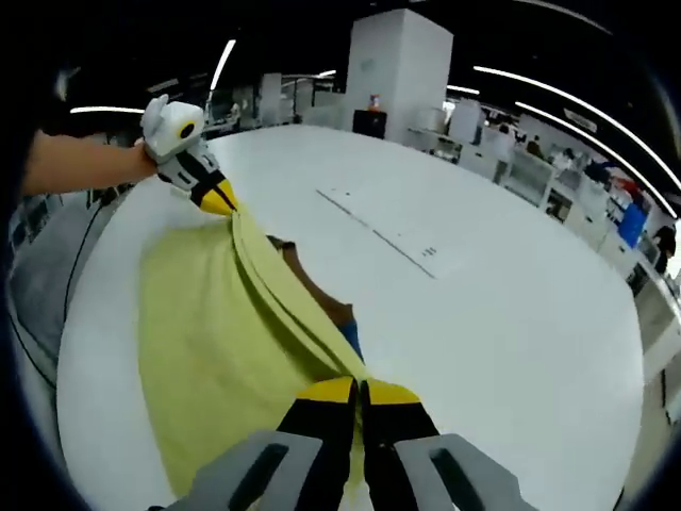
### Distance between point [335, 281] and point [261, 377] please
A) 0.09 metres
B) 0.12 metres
B) 0.12 metres

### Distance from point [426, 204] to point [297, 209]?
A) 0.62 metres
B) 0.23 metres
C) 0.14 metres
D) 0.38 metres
B) 0.23 metres

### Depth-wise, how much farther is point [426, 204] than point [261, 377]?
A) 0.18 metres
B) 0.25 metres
B) 0.25 metres

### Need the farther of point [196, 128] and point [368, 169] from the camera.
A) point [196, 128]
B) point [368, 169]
B) point [368, 169]

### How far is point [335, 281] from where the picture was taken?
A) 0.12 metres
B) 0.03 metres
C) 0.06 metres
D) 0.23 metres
D) 0.23 metres

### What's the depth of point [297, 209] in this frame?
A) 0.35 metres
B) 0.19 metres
A) 0.35 metres

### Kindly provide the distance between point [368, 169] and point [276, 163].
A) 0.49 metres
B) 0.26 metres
B) 0.26 metres

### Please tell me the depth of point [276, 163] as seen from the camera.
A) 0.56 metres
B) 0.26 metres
A) 0.56 metres

